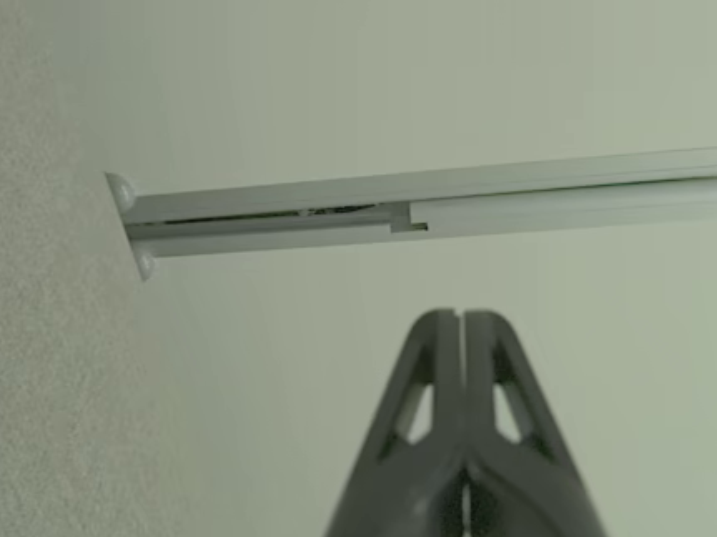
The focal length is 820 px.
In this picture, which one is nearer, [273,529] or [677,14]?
[677,14]

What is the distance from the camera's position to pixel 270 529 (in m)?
0.987

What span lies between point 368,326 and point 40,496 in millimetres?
521

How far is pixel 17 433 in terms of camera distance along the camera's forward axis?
1.032 ft

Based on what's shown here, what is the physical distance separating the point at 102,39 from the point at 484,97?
0.315 m

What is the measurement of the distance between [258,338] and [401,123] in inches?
10.53

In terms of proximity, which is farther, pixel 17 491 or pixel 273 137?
pixel 273 137

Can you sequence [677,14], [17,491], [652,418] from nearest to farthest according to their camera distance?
[17,491], [677,14], [652,418]

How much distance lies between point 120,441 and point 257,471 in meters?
0.537

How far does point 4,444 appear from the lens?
0.304 meters

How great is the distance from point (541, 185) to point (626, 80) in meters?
0.121

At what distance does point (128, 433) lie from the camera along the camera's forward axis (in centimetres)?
43.0

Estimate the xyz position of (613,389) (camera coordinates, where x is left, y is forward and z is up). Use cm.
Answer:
(-27.8, 86.3, -13.4)

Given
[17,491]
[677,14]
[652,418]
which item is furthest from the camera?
[652,418]

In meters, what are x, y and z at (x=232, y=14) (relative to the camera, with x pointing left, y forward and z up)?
(0.099, 0.677, 0.204)

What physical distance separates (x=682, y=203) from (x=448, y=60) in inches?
10.40

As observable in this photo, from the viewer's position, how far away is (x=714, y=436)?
89.5 centimetres

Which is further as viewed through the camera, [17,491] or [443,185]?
[443,185]

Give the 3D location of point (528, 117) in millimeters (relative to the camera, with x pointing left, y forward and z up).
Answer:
(-151, 713, 134)

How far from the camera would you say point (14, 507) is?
306 mm

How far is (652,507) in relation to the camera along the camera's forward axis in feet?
3.134

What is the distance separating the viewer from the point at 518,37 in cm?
67.6

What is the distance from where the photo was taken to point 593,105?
703 mm
